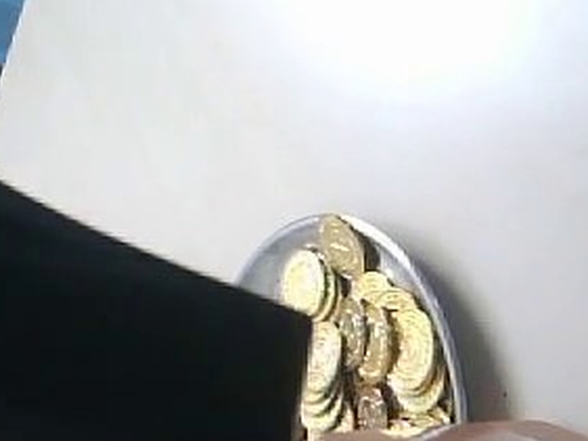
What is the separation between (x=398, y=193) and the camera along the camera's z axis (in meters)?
0.467

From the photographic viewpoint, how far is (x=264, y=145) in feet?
1.857

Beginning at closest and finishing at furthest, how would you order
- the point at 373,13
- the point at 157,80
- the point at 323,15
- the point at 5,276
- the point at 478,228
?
the point at 5,276 < the point at 478,228 < the point at 373,13 < the point at 323,15 < the point at 157,80

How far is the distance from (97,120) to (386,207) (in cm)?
35.1

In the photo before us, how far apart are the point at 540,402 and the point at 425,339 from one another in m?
0.054

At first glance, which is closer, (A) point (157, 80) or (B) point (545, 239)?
(B) point (545, 239)

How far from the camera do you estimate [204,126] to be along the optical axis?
0.624 meters

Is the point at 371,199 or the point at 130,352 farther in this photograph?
the point at 371,199

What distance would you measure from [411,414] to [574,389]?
0.262 feet

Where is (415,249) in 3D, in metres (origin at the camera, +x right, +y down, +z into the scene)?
(0.053, 0.013, 0.453)

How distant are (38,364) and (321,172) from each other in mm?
430

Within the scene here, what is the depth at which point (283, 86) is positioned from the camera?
1.826ft

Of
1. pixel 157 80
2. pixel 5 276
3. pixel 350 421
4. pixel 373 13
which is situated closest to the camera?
pixel 5 276

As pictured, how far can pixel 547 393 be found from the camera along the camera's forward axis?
38.4 cm

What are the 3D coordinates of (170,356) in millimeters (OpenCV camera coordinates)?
(-12, 13, 95)

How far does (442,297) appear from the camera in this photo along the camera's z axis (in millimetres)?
436

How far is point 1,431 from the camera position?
0.091 meters

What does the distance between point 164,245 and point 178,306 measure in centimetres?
56.0

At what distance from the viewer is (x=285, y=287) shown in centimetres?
51.6

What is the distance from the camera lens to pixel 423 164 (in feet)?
1.495

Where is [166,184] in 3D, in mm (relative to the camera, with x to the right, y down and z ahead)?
(-82, -23, 658)

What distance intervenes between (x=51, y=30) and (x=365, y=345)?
51.4 centimetres

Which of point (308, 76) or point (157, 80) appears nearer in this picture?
point (308, 76)
